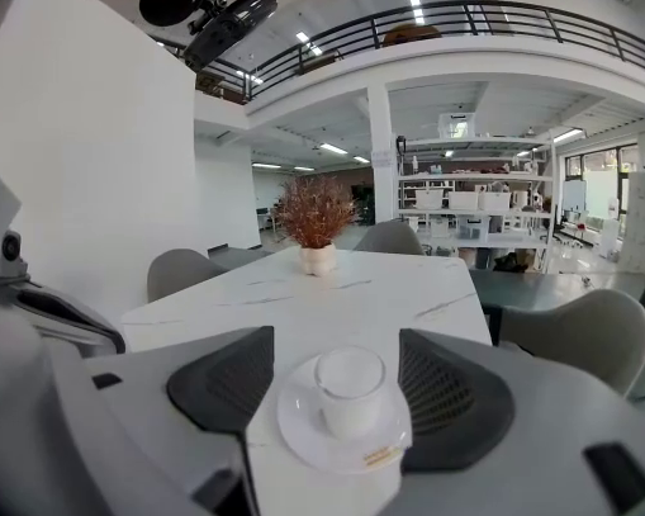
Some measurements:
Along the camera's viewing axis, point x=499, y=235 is 212.1 cm out.
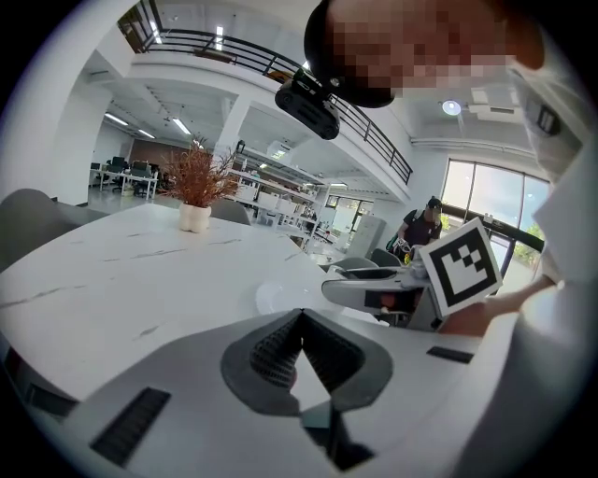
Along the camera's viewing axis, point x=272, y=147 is 244.4 cm out.
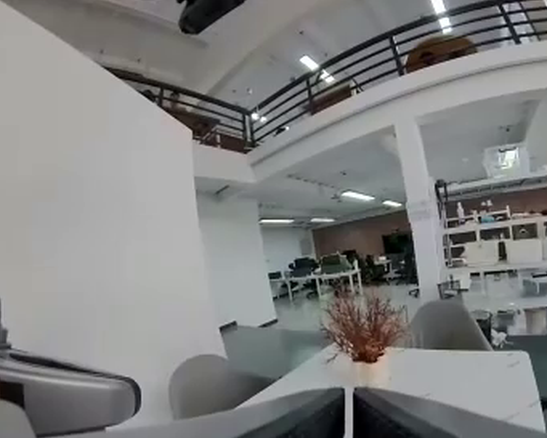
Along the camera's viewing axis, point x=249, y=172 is 435.3 cm out.
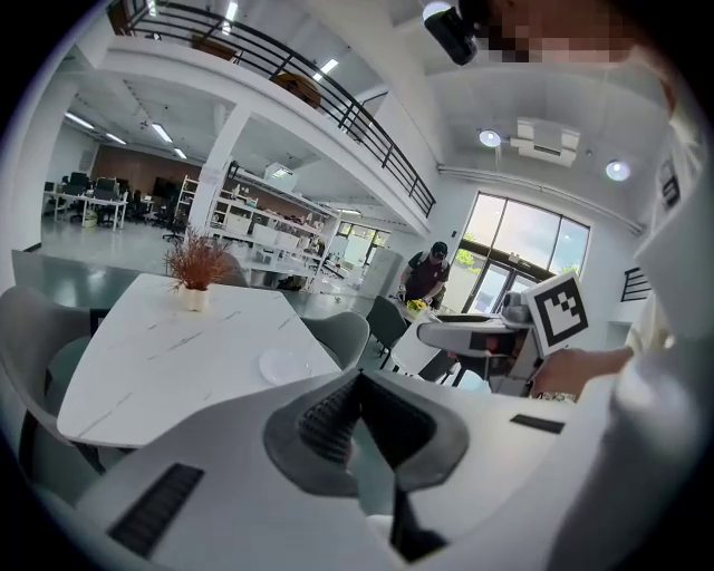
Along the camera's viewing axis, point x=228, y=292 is 64.8 cm out.
